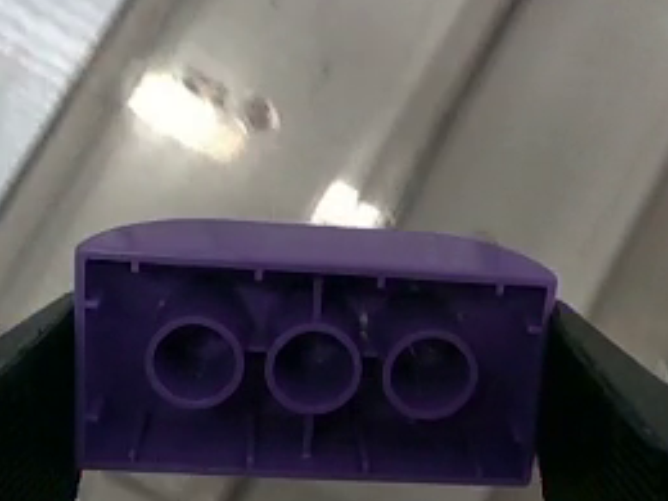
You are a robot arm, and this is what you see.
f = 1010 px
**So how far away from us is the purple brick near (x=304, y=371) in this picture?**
0.128 m.

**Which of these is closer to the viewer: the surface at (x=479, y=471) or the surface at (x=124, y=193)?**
The surface at (x=479, y=471).

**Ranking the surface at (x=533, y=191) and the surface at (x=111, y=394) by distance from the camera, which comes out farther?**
The surface at (x=533, y=191).

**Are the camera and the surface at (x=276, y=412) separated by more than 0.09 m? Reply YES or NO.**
YES.

